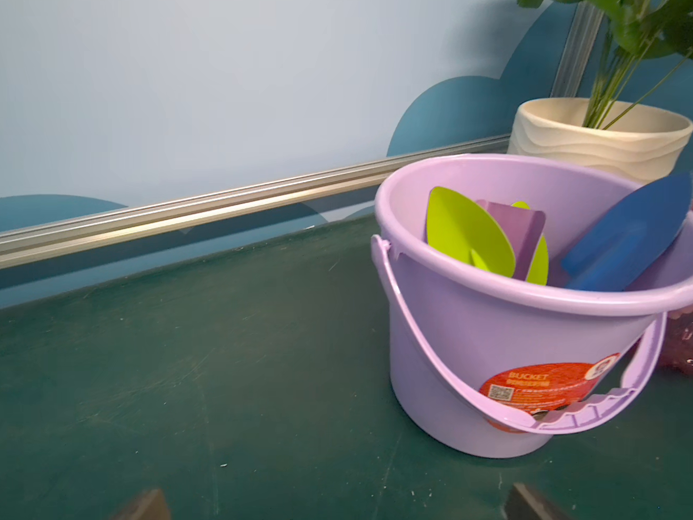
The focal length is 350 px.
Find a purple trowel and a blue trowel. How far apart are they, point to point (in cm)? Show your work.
Purple trowel: pixel (516, 229), depth ≈ 30.9 cm
Blue trowel: pixel (631, 229), depth ≈ 24.8 cm
Offset in the image plane ≈ 5.0 cm
Depth offset = 30.9 - 24.8 = 6.1 cm
Distance = √(offset in the image plane² + depth offset²) = √(5.0² + 6.1²) = 7.9 cm
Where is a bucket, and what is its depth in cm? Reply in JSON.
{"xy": [468, 333], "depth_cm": 19.5}
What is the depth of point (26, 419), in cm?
30.9
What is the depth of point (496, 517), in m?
0.252
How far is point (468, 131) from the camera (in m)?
0.647
